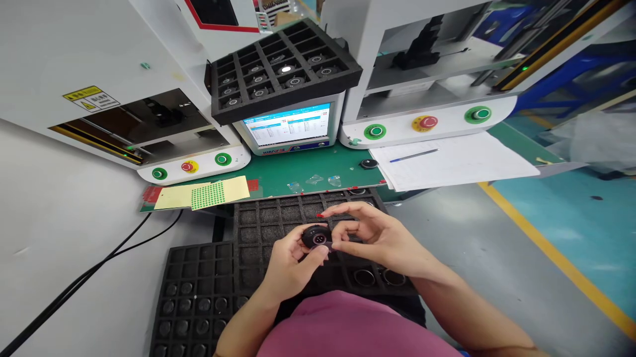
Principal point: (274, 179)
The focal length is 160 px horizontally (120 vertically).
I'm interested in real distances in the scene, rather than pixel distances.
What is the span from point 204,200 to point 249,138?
31.2 centimetres

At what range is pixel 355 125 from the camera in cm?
46.5

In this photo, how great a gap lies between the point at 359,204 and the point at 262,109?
31.2cm

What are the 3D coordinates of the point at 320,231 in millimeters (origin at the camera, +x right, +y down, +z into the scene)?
(63, 95, 217)

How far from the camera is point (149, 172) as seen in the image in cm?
59.2

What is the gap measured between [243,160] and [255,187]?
0.432 feet

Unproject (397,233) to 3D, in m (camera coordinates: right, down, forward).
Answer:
(0.137, 0.079, 0.176)

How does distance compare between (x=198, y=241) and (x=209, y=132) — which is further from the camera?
(x=198, y=241)

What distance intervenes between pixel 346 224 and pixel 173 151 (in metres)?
0.634

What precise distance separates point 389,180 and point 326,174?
6.50 inches

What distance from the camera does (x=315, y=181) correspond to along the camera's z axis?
47.9 cm

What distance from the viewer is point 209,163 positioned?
55.0cm

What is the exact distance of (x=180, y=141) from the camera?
1.921 ft

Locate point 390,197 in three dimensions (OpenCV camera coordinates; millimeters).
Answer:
(660, 141, 900)

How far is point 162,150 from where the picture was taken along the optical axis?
0.589 m

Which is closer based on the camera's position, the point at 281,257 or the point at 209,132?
the point at 281,257

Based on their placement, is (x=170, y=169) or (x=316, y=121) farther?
(x=170, y=169)

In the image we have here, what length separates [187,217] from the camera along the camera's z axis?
2.704 feet

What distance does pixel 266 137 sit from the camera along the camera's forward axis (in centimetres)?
47.8

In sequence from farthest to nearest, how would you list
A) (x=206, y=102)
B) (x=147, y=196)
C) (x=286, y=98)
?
(x=147, y=196)
(x=206, y=102)
(x=286, y=98)

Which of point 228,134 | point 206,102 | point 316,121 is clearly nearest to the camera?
point 206,102

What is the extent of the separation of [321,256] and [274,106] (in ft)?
1.188

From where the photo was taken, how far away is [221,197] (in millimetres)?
534
